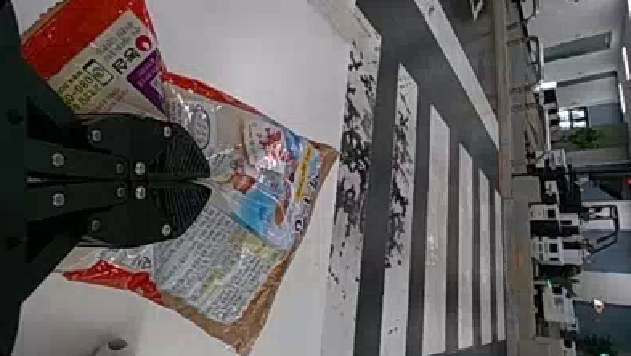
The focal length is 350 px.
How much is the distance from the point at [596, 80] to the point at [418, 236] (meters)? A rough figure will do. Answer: 11.39
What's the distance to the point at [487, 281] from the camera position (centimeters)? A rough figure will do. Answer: 454
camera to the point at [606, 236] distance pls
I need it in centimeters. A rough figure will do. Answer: 1000
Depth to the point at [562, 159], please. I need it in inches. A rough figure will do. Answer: 309
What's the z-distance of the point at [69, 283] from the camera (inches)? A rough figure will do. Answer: 12
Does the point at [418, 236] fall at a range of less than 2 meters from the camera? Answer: No.
